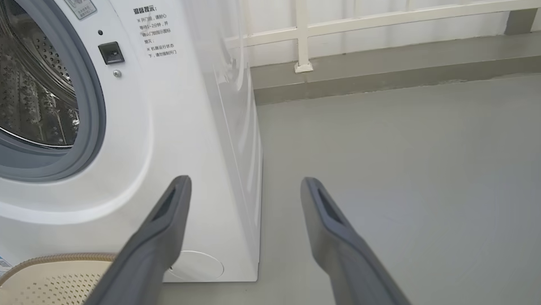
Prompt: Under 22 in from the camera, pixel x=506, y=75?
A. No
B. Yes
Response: A.

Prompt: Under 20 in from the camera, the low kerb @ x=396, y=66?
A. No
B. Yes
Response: A.

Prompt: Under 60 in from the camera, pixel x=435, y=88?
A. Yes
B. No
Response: A.

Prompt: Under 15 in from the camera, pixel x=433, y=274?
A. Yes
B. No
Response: B.

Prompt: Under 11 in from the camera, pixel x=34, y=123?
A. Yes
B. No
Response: B.

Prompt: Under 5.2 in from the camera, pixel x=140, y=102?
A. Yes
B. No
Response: B.

